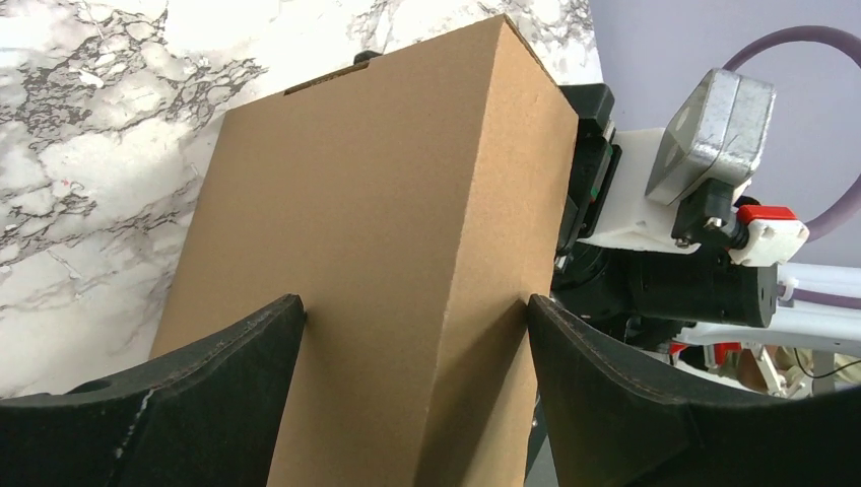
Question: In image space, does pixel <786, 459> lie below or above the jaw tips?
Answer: below

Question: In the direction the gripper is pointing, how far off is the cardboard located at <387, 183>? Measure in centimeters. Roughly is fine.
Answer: 3

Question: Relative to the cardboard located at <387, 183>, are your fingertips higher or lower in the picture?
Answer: lower

